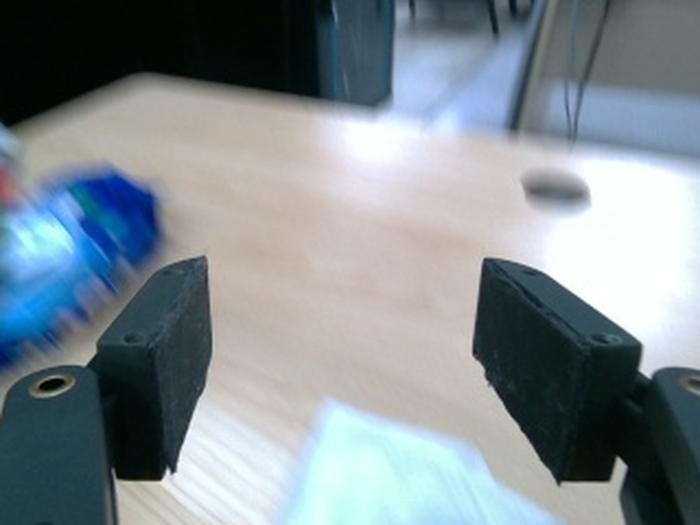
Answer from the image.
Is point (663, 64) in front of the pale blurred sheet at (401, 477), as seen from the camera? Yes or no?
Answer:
no
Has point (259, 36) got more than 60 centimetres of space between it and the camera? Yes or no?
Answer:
yes
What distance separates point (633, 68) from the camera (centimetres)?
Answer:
The distance between the lens and point (633, 68) is 136.8 centimetres.
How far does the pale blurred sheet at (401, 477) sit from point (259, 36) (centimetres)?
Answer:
In the real scene, point (259, 36) and the pale blurred sheet at (401, 477) are separated by 141.7 centimetres, point to point.
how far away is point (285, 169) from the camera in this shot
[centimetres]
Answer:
The depth of point (285, 169) is 42.9 centimetres.
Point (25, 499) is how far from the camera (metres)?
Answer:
Relative to the camera, point (25, 499) sits at a depth of 0.045 metres.
